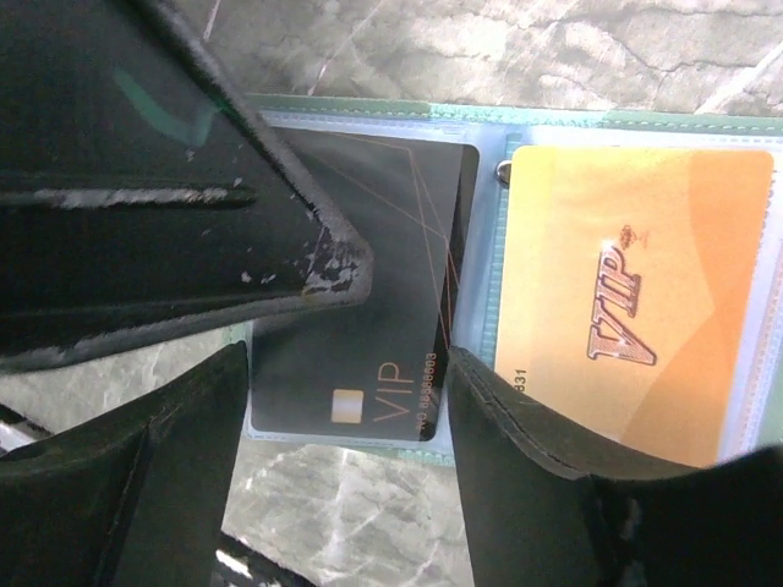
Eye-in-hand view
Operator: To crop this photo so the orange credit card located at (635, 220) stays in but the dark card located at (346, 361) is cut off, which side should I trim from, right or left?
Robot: left
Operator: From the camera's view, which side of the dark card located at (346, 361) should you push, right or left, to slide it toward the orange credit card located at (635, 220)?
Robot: left
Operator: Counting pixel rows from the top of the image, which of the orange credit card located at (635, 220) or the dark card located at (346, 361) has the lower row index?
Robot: the orange credit card
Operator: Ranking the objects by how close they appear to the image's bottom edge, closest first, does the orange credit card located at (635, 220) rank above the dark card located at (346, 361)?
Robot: no
